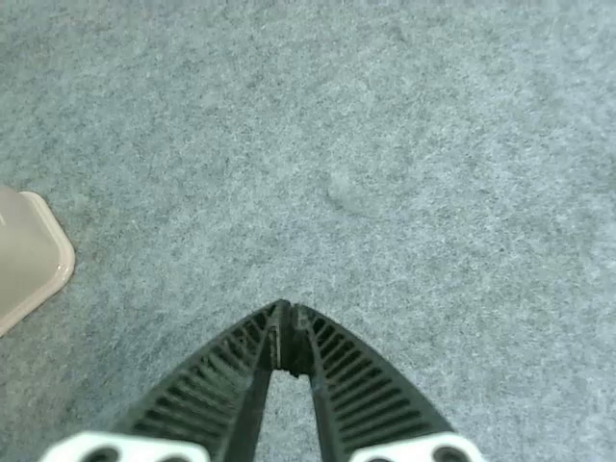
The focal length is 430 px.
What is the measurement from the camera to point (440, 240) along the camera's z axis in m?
0.204

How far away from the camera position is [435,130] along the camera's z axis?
0.228 metres

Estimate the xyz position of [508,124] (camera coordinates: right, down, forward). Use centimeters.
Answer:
(9.6, -5.4, 22.1)

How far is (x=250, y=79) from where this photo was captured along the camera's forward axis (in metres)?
0.262

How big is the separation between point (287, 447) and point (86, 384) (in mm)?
105

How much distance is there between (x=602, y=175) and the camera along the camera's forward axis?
20.2cm

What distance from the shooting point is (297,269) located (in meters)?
0.214

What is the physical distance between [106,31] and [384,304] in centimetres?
26.3

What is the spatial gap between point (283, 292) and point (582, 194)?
0.146 m

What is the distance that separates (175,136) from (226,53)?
0.063 meters

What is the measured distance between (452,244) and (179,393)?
0.486 feet

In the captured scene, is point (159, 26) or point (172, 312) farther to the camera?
point (159, 26)

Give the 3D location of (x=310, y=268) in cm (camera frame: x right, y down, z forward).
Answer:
(-0.4, 1.8, 21.3)

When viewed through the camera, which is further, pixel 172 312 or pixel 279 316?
pixel 172 312

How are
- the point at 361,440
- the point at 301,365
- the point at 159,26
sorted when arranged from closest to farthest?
1. the point at 361,440
2. the point at 301,365
3. the point at 159,26

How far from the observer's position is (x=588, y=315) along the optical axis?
0.604 ft

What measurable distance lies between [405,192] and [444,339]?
0.240 ft

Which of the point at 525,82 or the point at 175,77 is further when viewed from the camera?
the point at 175,77

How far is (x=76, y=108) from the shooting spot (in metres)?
0.279

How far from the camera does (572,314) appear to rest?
7.29 inches

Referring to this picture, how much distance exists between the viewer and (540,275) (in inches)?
7.53

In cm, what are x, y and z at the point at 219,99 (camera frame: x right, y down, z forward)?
(-5.9, -7.9, 26.1)

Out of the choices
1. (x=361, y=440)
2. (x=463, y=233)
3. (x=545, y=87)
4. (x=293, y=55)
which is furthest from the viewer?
(x=293, y=55)
